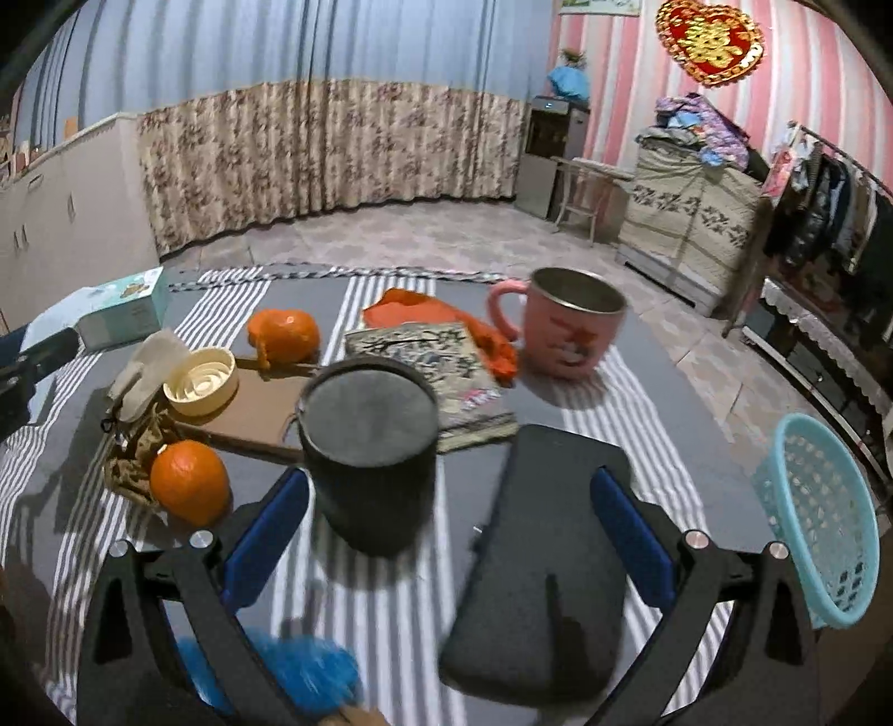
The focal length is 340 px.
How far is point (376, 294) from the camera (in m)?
0.33
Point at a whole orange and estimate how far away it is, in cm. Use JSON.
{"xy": [190, 482], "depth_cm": 12.7}
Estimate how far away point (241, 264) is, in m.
1.46
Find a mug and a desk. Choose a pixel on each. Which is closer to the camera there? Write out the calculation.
Mug: at (570, 324), depth ~ 22.2 cm
Desk: at (659, 385), depth ~ 27.3 cm
Compare the depths: 22.2 < 27.3
Closer: mug
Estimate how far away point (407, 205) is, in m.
2.39
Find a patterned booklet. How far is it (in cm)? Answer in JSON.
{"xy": [436, 368], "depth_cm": 24.4}
